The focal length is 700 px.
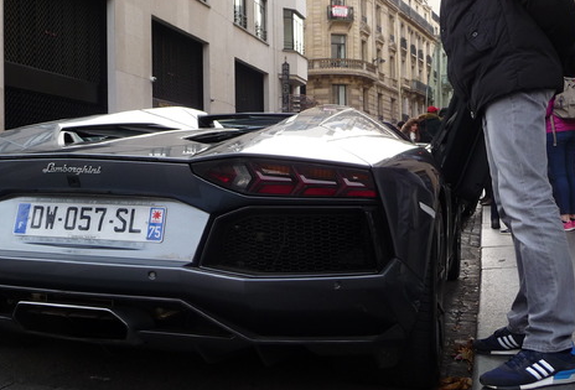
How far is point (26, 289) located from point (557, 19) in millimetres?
2052

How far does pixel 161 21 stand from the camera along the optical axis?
1982cm

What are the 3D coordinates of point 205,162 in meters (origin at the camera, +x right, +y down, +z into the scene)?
(-0.26, -0.10, 2.18)

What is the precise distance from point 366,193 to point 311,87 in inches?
2071

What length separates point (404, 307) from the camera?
222 cm

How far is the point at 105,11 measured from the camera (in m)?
17.3

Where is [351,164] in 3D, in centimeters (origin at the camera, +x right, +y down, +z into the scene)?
(20, -10, 217)

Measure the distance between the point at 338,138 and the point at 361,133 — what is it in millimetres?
252

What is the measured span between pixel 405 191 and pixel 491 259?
330cm

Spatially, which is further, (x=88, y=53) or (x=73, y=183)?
(x=88, y=53)

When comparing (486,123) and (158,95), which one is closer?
(486,123)

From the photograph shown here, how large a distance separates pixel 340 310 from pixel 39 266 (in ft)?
3.18

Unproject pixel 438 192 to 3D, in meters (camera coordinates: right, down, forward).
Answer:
(0.59, -0.01, 2.79)

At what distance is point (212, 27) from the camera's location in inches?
915

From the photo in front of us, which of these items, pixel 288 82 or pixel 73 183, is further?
pixel 288 82

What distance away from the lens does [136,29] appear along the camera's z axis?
1815 cm

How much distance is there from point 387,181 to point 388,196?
1.9 inches

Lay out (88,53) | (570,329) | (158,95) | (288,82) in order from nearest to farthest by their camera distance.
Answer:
1. (570,329)
2. (88,53)
3. (158,95)
4. (288,82)

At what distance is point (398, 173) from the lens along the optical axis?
2.29m

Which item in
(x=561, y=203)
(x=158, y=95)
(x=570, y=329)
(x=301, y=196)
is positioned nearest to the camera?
(x=301, y=196)

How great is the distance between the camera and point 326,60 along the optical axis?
53285mm

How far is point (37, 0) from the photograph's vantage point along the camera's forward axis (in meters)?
14.9

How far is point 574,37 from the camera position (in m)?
2.65
